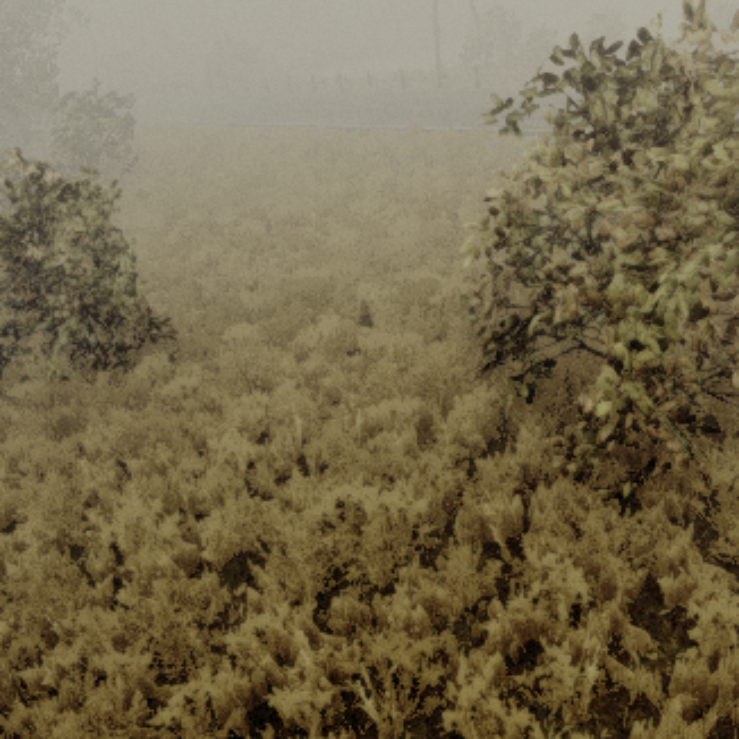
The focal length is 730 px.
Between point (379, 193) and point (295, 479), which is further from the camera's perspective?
point (379, 193)

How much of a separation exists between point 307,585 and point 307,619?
37cm

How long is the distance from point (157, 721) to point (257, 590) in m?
1.49

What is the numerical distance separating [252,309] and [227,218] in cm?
524

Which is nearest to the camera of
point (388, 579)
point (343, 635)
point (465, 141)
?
point (343, 635)

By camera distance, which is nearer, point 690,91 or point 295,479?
point 690,91

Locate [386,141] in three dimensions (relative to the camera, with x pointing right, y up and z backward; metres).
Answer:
(0.55, 7.31, -22.92)

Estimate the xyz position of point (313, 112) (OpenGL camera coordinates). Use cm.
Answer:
(-237, 1107, -3073)

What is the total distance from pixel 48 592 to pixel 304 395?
317 centimetres

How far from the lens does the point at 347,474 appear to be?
6.35 m

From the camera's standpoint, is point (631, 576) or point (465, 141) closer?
point (631, 576)

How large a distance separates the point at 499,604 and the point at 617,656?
0.83m

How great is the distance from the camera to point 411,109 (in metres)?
26.6

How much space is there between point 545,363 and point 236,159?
18393mm

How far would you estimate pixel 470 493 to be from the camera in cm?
637

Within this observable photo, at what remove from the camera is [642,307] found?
5.20 m

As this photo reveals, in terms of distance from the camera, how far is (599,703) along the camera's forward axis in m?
4.60

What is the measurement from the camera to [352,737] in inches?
183

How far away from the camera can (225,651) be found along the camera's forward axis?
5.48 metres

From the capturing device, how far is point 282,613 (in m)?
5.15

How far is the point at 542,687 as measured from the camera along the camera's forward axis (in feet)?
15.7

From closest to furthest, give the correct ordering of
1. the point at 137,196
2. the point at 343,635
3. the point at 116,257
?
the point at 343,635
the point at 116,257
the point at 137,196

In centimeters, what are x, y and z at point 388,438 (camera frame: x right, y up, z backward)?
(19, -66, -709)
